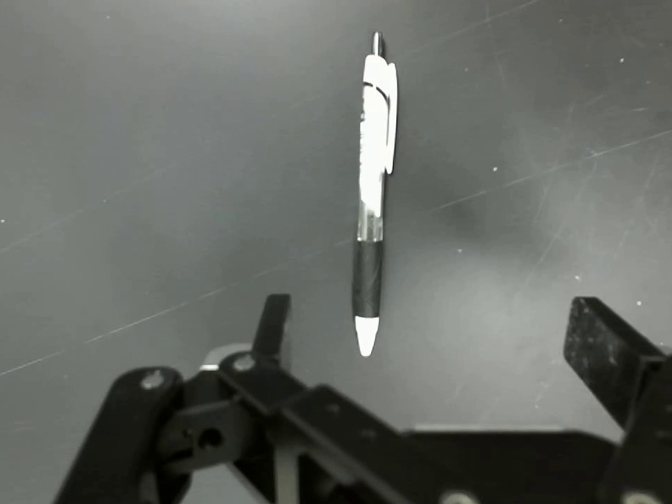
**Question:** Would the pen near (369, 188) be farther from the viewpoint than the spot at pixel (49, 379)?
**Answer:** no

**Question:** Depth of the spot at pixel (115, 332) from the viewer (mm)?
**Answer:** 251

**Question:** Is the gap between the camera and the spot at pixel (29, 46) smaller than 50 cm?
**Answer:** yes

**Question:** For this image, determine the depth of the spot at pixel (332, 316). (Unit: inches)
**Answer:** 9.5

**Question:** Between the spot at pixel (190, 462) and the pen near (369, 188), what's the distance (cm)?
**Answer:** 14.1

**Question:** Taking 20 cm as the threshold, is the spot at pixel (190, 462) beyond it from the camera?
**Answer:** no

